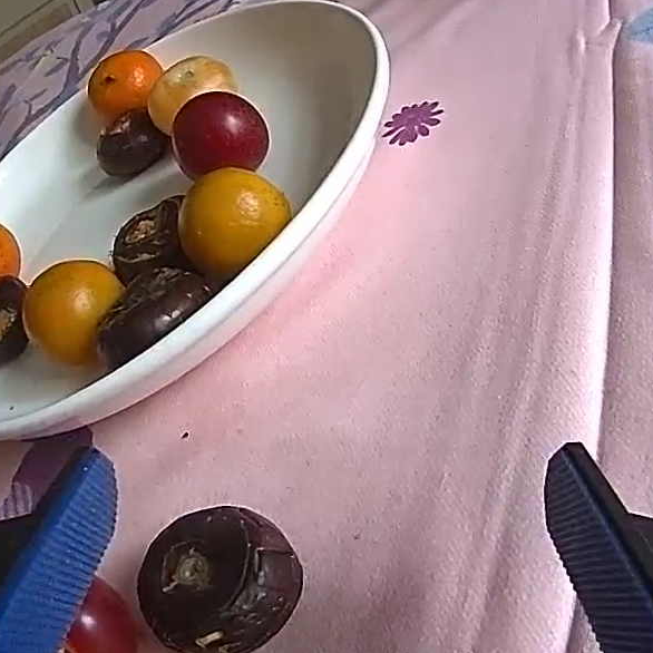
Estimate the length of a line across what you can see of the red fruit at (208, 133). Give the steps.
True size ≈ 3.8 cm
Edge pixels: (172, 139), (265, 125)
Size in the image = √((265 − 172)² + (139 − 125)²) = 94 px
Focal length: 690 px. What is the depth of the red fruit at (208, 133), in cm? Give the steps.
Depth = focal length × true size / size in the image = 690 × 3.8 / 94 = 27.9 cm
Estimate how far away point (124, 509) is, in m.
0.203
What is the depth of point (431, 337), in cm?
19.5
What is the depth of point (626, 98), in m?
0.217
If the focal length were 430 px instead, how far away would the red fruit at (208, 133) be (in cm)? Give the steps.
Depth = focal length × true size / size in the image = 430 × 3.8 / 94 = 17.4 cm
